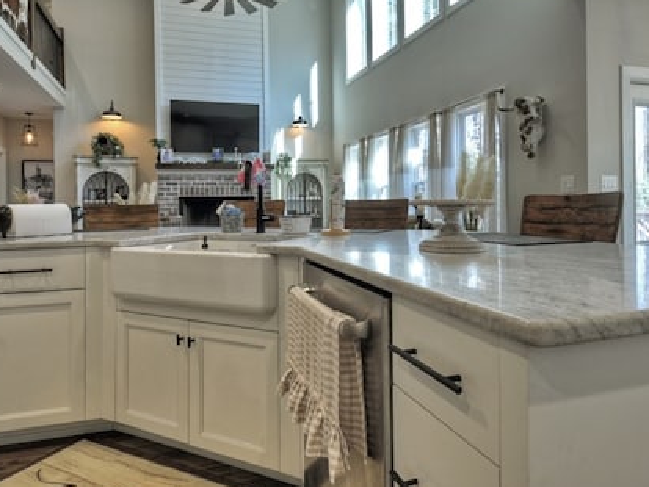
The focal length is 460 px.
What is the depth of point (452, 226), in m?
1.318
